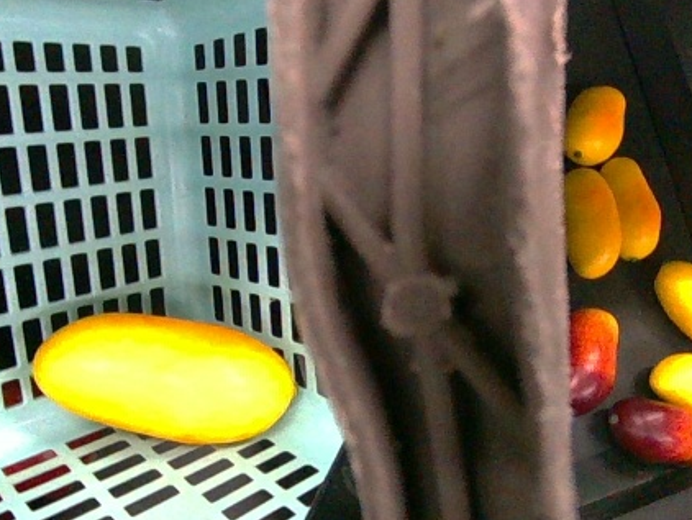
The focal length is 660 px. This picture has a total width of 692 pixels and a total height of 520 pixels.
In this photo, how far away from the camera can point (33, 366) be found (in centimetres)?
28.5

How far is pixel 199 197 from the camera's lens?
33.3cm

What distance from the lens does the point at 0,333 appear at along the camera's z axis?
299 millimetres

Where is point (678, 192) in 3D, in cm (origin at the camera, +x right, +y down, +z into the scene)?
(39.6, -8.0, 77.8)

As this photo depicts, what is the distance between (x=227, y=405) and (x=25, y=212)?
0.422 feet

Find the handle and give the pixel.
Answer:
[427, 264]

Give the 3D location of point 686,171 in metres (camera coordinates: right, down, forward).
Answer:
(0.401, -0.105, 0.769)

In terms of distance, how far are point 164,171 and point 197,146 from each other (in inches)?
0.87

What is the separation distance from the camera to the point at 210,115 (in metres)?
0.32

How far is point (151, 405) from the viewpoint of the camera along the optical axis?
0.28 m

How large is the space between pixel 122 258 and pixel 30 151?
66 mm

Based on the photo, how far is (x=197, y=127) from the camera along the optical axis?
0.33 meters

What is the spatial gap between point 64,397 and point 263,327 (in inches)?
3.69

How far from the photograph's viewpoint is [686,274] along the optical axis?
0.69 meters

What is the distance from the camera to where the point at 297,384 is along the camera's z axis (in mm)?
316

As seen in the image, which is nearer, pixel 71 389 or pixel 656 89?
pixel 71 389

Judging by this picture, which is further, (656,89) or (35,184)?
(656,89)
